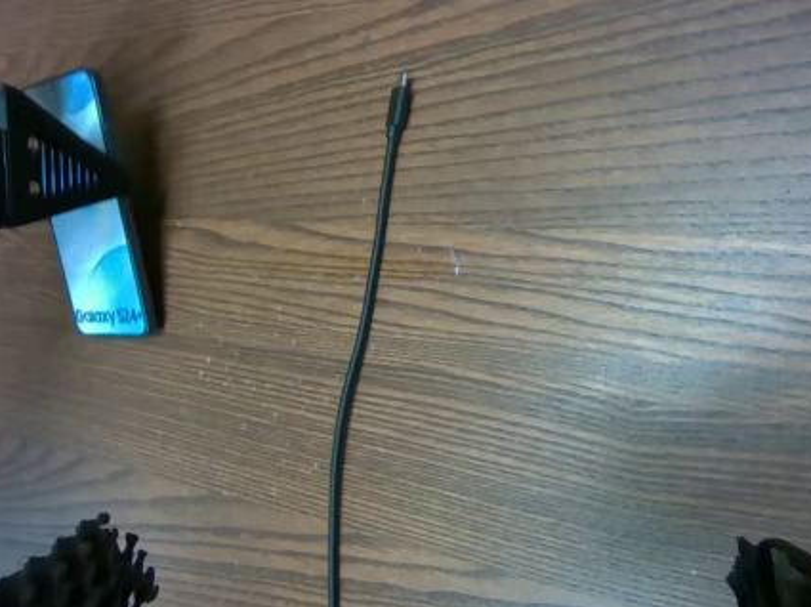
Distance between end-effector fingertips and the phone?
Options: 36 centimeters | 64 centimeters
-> 36 centimeters
